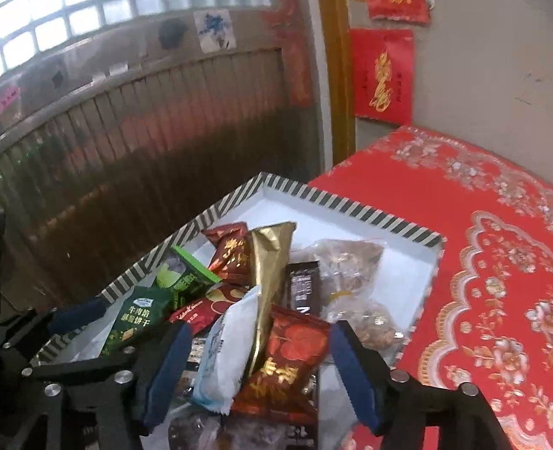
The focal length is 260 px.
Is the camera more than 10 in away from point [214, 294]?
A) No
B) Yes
A
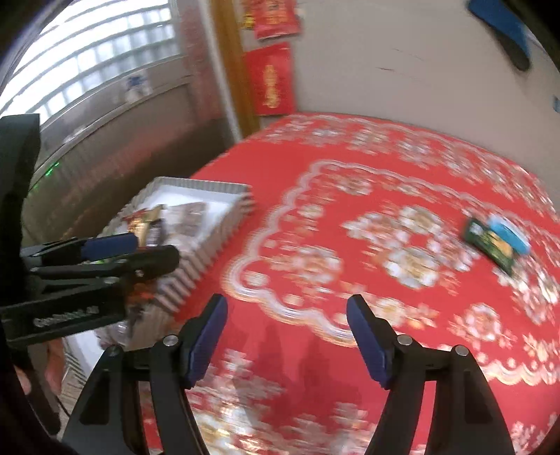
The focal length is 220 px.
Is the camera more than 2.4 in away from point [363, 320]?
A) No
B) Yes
B
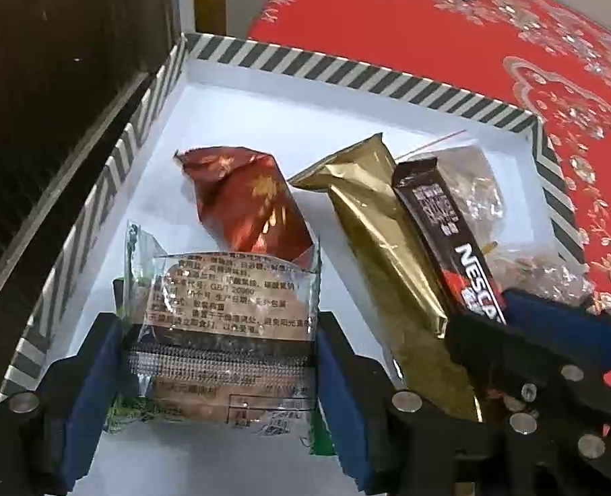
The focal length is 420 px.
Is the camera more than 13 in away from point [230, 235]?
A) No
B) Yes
A
